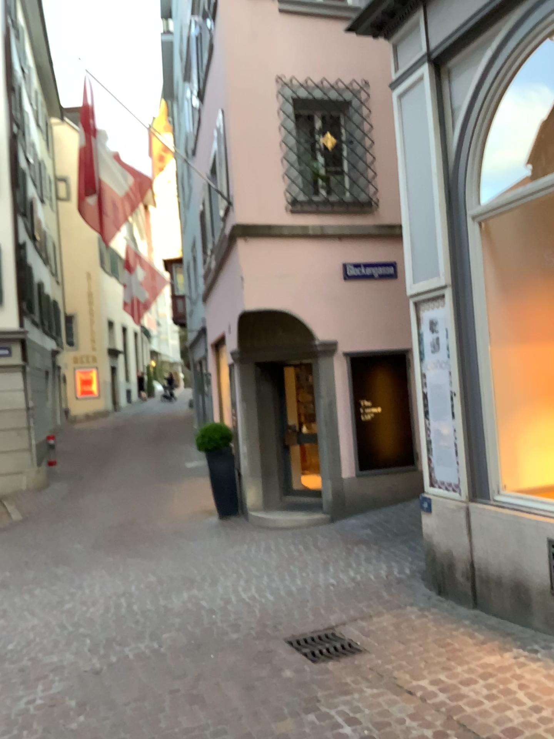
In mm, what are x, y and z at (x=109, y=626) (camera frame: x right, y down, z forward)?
(-1291, 2059, 4812)

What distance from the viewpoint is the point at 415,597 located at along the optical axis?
486 cm

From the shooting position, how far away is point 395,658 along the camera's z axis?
380 cm

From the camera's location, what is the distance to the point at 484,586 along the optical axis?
436 cm

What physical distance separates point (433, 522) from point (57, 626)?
3081 millimetres

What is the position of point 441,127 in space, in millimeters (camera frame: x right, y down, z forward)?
(1306, -1846, 4875)

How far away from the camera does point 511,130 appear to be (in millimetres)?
4469

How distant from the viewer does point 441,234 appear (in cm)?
481

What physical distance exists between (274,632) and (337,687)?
3.30ft

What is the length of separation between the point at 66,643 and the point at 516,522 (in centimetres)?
333

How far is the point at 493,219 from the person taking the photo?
182 inches

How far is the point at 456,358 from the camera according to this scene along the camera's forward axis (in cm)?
462

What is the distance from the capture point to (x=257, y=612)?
4.82 meters

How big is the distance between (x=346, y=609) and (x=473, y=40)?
4.27 meters

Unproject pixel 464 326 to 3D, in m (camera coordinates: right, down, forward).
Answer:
(1.39, -0.26, 4.57)

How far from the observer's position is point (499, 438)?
451cm

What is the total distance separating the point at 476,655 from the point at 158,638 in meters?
2.20
